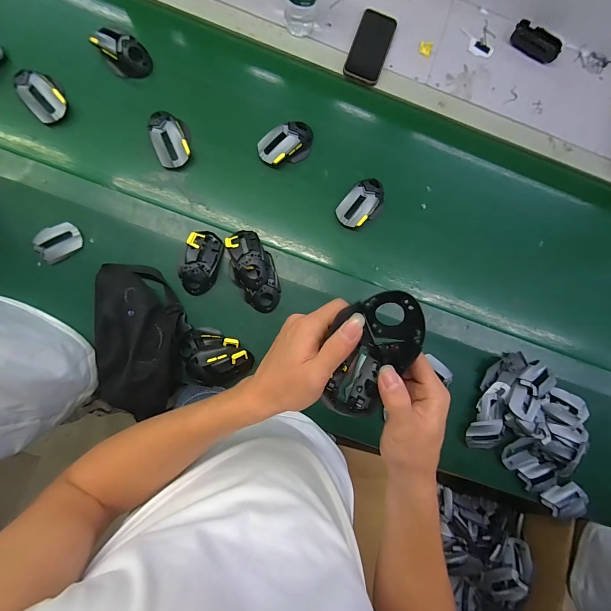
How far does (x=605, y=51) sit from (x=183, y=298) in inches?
40.84

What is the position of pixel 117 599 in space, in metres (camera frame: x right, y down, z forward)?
(-0.110, 0.173, 0.190)

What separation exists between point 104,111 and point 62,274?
325 millimetres

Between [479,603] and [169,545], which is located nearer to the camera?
[169,545]

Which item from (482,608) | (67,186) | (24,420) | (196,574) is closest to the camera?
(196,574)

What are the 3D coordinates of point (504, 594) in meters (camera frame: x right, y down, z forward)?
(0.429, 0.623, 0.696)

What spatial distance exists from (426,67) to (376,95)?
0.446 feet

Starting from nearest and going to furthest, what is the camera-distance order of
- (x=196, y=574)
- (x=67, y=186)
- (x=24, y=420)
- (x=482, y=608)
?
(x=196, y=574) → (x=24, y=420) → (x=67, y=186) → (x=482, y=608)

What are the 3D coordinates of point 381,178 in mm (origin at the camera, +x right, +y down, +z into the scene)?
(155, -259, 661)

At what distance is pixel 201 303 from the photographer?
0.619 metres

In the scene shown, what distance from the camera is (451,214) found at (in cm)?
67.9

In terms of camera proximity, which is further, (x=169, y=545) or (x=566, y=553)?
(x=566, y=553)

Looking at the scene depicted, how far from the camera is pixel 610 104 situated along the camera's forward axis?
2.343 feet

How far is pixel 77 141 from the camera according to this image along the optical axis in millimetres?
621

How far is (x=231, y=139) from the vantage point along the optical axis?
64.9cm

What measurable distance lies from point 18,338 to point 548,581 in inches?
42.27

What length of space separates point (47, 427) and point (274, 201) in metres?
0.566

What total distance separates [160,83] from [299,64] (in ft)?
0.927

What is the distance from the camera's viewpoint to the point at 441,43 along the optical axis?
694 mm

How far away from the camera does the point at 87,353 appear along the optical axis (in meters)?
0.578

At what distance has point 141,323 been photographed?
1.767 ft

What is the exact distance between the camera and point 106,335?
561 millimetres

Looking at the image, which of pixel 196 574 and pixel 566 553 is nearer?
pixel 196 574
